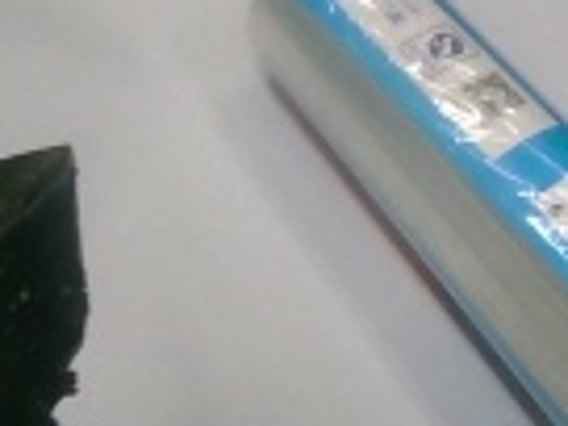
1. Give me the direct distance from the spot at x=336, y=98 to the spot at x=85, y=114.
a) 47 mm b) 87 mm
b
2. Which is closest to the camera between the spot at x=336, y=98 and the spot at x=545, y=190?
a) the spot at x=336, y=98 b) the spot at x=545, y=190
b
3. camera to the spot at x=181, y=382 distance pls
a) 164 mm b) 107 mm c) 251 mm
c
4. Which is the far one, the spot at x=524, y=106 or the spot at x=85, y=114?
a) the spot at x=524, y=106 b) the spot at x=85, y=114
b
5. Estimate how far from the lens the spot at x=110, y=290 is.
a) 266 mm b) 374 mm c) 190 mm d) 525 mm
a
6. How far into the scene is the spot at x=482, y=411, counting from the camera?
a) 437 mm b) 257 mm c) 89 mm d) 152 mm
b
7. How far would I have to move to get from the spot at x=524, y=106 to the spot at x=545, y=190 in a straight line?
a) 17 mm b) 29 mm
b
8. How far do you reckon the spot at x=482, y=411 is from the spot at x=181, y=382?
a) 84 mm b) 170 mm c) 342 mm d) 688 mm
a
